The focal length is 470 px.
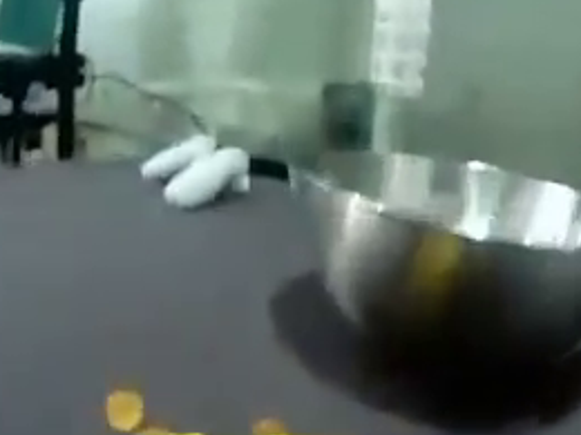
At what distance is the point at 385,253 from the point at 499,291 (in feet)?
0.15

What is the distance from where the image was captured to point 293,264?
35.5 centimetres

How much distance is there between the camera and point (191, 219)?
1.427ft

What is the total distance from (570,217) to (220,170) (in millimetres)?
345

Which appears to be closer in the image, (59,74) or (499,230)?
(499,230)

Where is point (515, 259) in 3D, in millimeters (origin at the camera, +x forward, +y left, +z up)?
(143, -75, -14)

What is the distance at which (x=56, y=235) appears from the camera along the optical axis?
0.35m

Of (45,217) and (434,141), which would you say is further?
(434,141)

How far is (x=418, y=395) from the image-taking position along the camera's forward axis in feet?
0.69

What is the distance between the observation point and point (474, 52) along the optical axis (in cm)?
55.1

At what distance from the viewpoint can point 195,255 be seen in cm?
35.1

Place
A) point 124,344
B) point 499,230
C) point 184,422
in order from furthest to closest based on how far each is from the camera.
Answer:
1. point 499,230
2. point 124,344
3. point 184,422

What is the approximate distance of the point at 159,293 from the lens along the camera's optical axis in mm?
282

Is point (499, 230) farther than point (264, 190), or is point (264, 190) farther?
point (264, 190)

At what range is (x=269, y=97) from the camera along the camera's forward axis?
2.753 ft

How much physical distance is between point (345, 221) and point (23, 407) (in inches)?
6.05

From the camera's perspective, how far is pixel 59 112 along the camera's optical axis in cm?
78.3

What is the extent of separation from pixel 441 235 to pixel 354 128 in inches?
23.23

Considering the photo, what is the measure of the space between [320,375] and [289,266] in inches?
5.40

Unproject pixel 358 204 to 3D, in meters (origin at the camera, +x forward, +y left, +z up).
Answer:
(0.170, -0.025, 0.005)

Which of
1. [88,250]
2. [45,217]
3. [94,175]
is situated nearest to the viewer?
[88,250]

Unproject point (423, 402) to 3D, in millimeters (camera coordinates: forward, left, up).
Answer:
(205, -65, -87)

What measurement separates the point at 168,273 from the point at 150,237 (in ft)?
0.24
